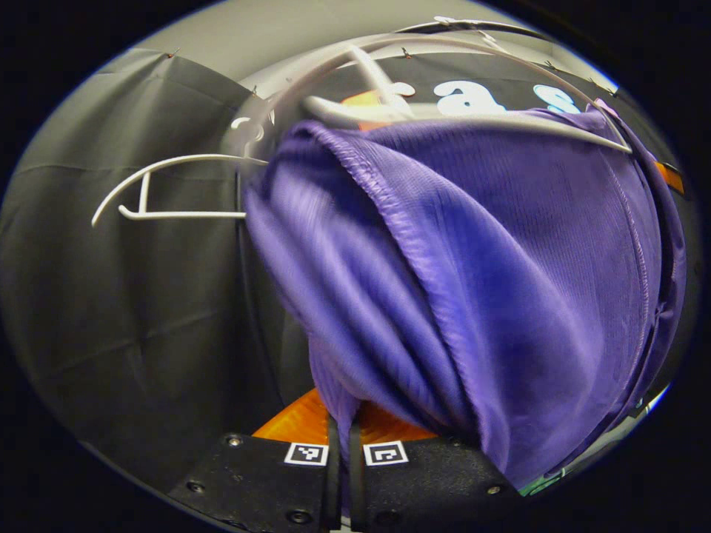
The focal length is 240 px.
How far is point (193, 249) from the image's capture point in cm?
40.6

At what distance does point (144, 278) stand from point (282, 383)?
19.08 inches

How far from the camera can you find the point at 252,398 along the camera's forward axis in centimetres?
43.3

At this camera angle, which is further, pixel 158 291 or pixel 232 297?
pixel 232 297

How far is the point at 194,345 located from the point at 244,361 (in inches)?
5.42

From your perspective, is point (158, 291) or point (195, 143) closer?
point (158, 291)

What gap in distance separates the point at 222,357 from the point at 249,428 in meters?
0.214

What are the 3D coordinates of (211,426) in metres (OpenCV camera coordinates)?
(-0.286, 0.367, 0.301)

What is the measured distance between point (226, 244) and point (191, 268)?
12.1cm

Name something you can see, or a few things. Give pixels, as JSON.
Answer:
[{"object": "purple garment", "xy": [466, 281]}, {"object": "black booth wall", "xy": [118, 296]}, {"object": "white hanger", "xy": [466, 122]}]

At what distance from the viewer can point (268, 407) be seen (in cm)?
46.5

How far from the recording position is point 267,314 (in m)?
0.588

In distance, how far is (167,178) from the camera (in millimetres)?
345

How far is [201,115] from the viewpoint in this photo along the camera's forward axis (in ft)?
1.366

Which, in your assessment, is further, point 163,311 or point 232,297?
point 232,297

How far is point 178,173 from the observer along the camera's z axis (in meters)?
0.376

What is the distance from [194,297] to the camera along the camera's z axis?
1.262 feet

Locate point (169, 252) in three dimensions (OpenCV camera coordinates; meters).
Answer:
(-0.353, -0.033, 0.347)
